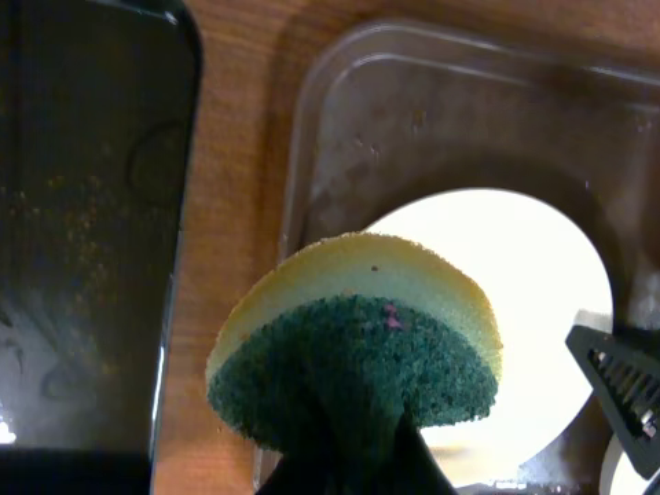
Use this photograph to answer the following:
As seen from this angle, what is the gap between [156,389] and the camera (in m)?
0.257

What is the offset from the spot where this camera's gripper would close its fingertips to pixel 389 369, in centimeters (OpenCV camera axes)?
(0.4, -1.3, -1.8)

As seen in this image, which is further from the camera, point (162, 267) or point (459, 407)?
point (162, 267)

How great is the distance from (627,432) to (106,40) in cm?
31.9

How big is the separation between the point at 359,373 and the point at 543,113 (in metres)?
0.215

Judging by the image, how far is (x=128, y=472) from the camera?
0.270m

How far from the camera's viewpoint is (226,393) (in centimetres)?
8.5

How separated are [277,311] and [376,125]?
0.169 metres

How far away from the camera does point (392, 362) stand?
0.251ft

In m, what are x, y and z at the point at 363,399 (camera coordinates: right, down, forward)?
(0.006, 0.026, 0.075)

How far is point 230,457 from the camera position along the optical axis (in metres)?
0.276

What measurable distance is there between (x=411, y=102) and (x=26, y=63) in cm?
17.6

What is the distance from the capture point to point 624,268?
26.7cm

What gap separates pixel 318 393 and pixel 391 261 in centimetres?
2.7

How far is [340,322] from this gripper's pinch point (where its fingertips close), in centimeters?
3.0

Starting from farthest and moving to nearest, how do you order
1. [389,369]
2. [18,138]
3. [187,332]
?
1. [187,332]
2. [18,138]
3. [389,369]

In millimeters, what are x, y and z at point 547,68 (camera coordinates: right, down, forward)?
(114, -94, 225)

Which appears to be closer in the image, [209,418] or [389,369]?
[389,369]

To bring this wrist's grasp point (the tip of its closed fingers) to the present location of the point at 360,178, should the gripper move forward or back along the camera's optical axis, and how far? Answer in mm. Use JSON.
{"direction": "forward", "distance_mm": 139}

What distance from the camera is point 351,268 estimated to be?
0.263 ft

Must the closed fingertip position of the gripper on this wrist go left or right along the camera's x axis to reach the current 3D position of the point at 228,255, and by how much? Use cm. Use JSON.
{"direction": "left", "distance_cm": 5.9}

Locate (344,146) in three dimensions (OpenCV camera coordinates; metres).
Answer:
(0.008, -0.052, 0.228)

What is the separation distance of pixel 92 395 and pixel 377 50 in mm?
237

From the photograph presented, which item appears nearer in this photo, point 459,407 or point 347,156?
point 459,407

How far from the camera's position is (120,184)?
8.79 inches

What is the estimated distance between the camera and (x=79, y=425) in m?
0.258

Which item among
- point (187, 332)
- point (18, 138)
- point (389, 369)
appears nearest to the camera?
point (389, 369)
